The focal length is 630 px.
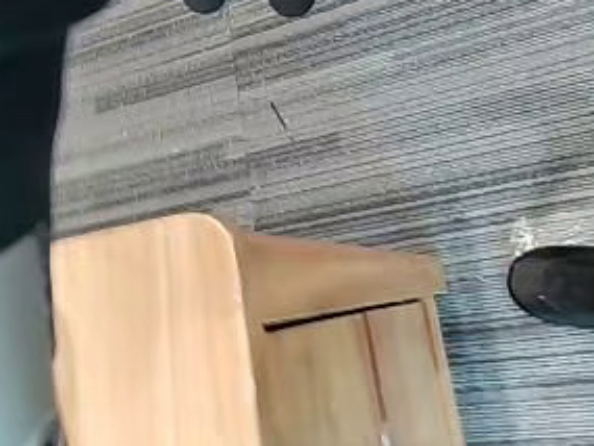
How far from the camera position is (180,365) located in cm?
23.4

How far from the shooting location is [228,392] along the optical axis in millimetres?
229

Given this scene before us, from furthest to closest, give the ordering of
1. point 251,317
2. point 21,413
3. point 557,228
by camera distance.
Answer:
point 557,228 → point 251,317 → point 21,413

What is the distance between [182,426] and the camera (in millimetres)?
232

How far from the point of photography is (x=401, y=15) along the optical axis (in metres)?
0.66

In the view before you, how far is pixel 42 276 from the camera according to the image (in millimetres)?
78

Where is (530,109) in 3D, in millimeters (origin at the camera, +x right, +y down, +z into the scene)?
(230, -113, 625)

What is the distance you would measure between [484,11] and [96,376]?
1.801 feet

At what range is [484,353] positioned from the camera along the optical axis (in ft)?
2.12

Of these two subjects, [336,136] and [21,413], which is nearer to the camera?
[21,413]

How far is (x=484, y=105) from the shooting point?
25.08 inches

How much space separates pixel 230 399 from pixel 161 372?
0.093ft

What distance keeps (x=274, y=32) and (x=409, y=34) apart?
156 millimetres

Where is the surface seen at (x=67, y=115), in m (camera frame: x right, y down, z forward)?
(-0.302, -0.141, 0.805)

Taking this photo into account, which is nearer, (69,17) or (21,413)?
(69,17)

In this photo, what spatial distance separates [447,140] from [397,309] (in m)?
0.25

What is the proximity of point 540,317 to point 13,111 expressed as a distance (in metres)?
0.62

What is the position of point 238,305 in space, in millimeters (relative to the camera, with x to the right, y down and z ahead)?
(-21, 29, 229)

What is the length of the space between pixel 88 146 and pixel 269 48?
0.893 ft

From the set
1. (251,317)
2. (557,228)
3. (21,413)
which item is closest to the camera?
(21,413)

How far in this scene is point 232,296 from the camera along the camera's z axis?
0.754 ft

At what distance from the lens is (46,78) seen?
63 mm

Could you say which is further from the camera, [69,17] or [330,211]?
[330,211]
